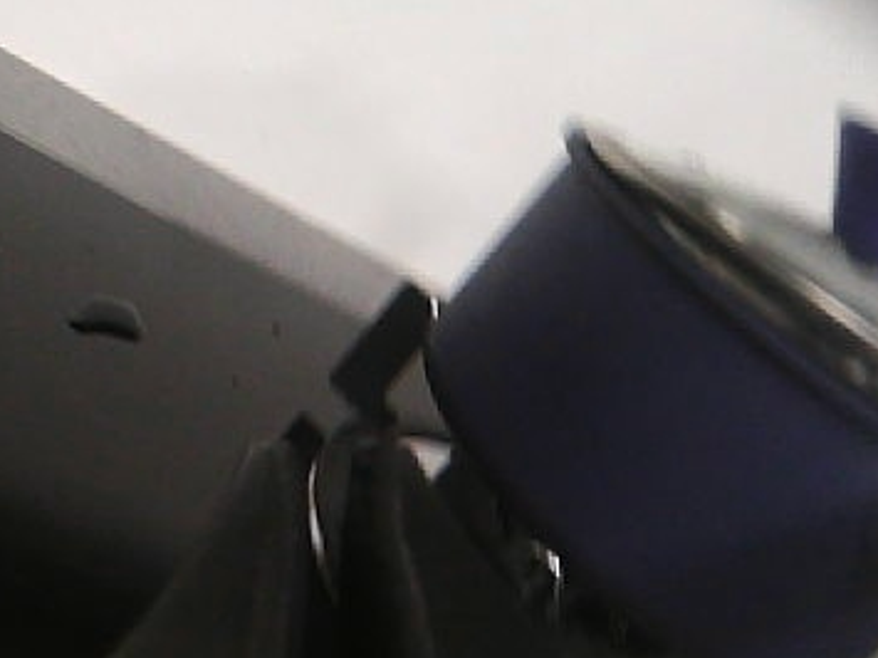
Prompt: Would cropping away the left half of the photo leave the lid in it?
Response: yes

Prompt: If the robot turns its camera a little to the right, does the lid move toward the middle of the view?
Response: yes

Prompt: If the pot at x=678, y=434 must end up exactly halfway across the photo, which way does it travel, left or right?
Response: left

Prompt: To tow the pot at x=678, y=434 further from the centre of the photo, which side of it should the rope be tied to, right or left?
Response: right

